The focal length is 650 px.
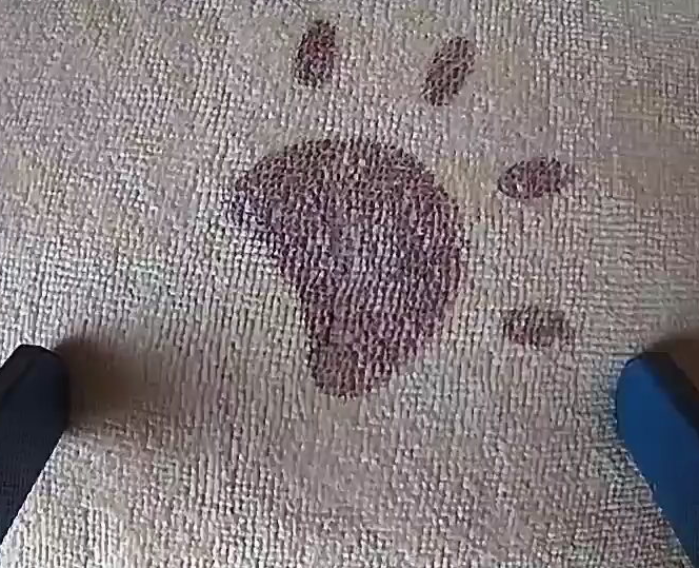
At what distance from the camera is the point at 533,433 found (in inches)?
4.51

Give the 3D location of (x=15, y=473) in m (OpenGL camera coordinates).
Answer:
(-0.052, -0.032, -0.090)

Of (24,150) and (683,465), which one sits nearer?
(683,465)

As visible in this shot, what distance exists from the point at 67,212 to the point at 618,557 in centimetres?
12.6

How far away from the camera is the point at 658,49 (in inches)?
4.69

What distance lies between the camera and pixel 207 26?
0.118 m

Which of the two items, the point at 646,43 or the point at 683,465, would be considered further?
the point at 646,43

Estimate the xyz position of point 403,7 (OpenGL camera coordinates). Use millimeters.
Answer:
(11, 54, -119)

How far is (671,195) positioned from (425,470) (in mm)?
71

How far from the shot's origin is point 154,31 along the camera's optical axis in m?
0.118

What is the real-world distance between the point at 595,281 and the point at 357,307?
4.5cm

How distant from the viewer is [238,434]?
4.49 inches

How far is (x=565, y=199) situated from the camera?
0.117 meters

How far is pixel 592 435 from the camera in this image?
4.51 inches

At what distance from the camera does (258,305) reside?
11.6cm

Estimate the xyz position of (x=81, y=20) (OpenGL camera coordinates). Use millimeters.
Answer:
(-56, 53, -118)

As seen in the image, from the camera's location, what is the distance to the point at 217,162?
117 millimetres

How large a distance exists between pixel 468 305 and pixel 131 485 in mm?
71

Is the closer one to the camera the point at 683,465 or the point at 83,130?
the point at 683,465

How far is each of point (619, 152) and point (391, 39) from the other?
0.050m

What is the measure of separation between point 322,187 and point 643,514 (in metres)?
0.090
